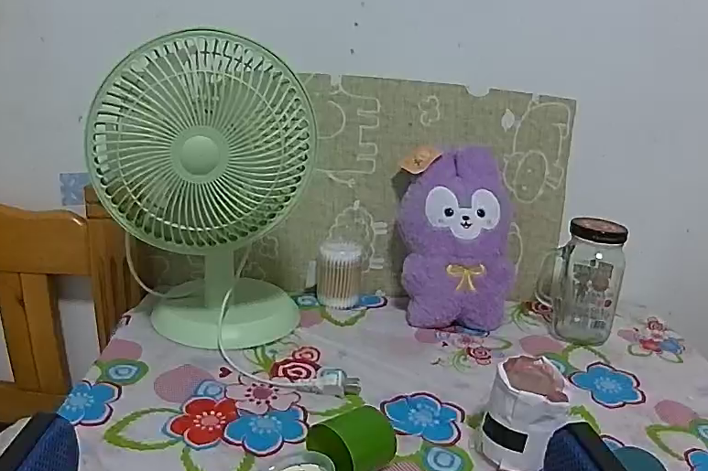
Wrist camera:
Going straight to the green fan from the purple plush, does the wrist move toward the image's right or left side?
1. right 2. left
2.
If this shot were printed on clear film and looked at from the front, would the purple plush appear on the right or left of the green fan?
1. left 2. right
2.
Should the photographer's focus distance for the purple plush be set farther or nearer compared with that for the green cup?
1. farther 2. nearer
1.
When handing tools across in bottom-to-top image order, which of the green fan or the purple plush passes over last?
1. the green fan 2. the purple plush
1.
Does `assert z(the purple plush) >= z(the green cup)` pass, with z the distance along the camera's optical axis?
1. no 2. yes
2.
